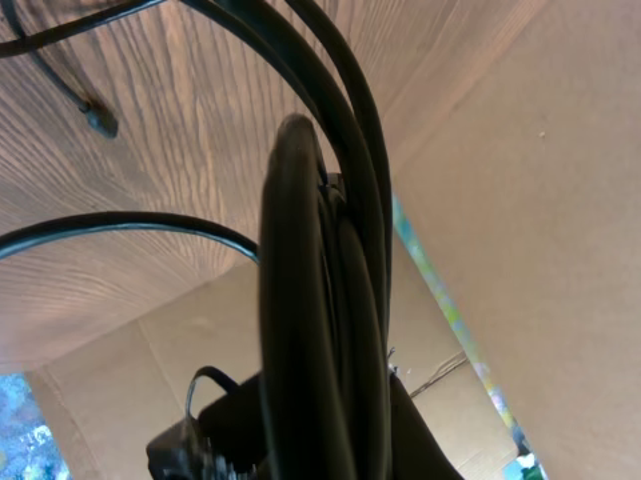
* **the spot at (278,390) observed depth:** 5.3 cm.
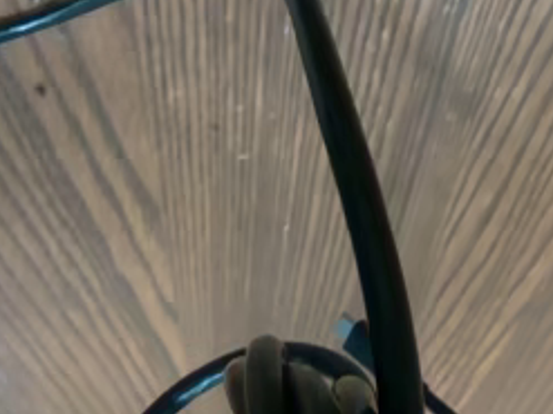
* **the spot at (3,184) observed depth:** 26.1 cm.
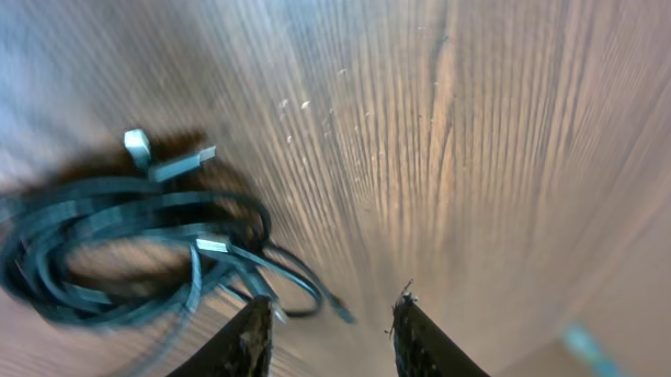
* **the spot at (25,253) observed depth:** 15.2 cm.
